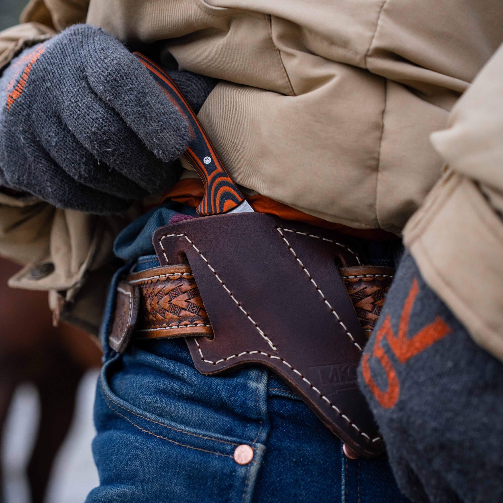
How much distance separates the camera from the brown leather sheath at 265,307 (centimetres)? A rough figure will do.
33 cm

